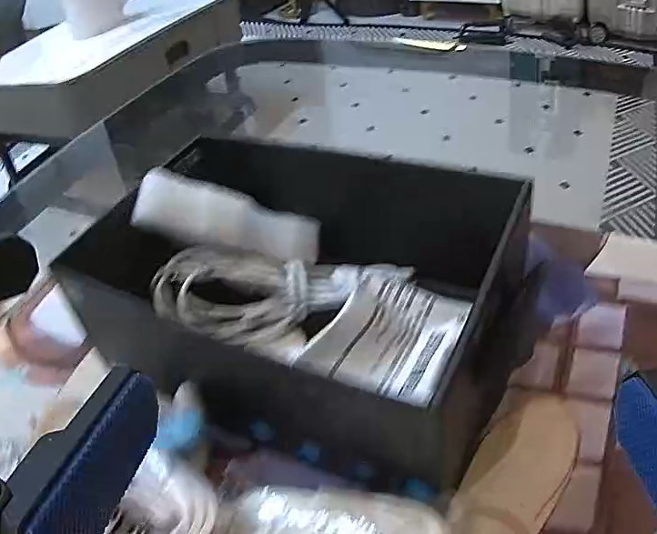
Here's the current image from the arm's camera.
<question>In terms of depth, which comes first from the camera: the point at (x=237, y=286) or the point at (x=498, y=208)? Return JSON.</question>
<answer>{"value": "point at (x=498, y=208)"}</answer>
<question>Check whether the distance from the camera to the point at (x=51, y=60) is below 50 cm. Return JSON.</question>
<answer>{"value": false}</answer>
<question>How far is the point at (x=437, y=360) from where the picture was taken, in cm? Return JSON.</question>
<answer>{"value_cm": 21.4}</answer>
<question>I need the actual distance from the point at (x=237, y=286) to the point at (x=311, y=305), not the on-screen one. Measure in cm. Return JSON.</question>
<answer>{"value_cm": 4.1}</answer>
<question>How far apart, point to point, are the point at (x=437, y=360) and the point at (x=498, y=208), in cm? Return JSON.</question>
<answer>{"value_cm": 7.1}</answer>
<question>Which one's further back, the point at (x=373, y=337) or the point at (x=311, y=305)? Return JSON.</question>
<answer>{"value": "point at (x=311, y=305)"}</answer>
